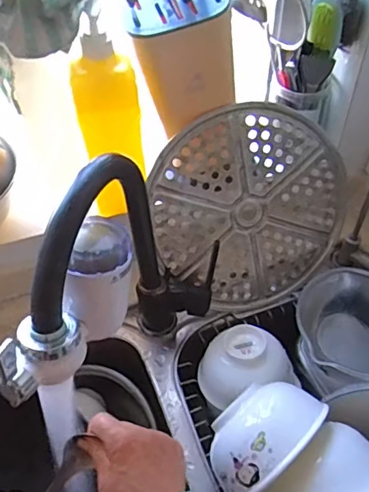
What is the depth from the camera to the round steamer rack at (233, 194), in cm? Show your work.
Edge pixels: (241, 102), (241, 311)
True span across the line of sight ≈ 28.1 cm
Apparent span = 311 - 102 = 209 px
Focal length ≈ 520 px
Distance = focal length · true span / apparent span = 520 · 28.1 / 209 = 69.9 cm
